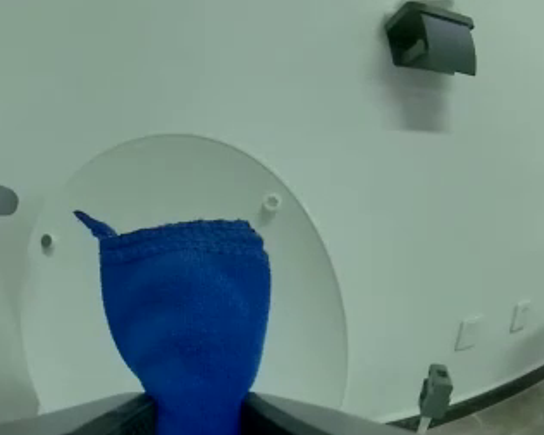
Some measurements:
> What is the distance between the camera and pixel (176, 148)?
25.8 centimetres
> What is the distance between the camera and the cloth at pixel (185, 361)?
8.3 centimetres
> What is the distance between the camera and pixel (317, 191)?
54.7 centimetres
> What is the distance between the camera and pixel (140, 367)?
8.0 centimetres
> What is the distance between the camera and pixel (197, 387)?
8.0 centimetres
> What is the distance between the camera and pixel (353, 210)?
56.0 centimetres
